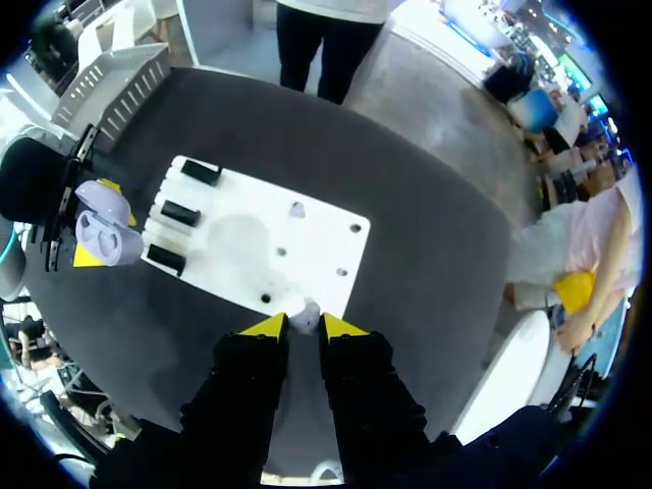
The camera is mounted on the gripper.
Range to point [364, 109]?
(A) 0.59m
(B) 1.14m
(B)
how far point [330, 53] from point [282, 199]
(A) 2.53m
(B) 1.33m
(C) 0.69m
(C)
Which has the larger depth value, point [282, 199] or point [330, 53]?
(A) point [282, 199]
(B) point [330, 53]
(B)
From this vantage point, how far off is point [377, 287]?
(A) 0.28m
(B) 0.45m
(A)
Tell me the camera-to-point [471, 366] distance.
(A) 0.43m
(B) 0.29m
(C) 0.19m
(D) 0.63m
(B)
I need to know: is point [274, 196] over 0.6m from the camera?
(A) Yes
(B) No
(B)
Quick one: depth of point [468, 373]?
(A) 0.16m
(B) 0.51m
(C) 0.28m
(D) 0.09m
(C)
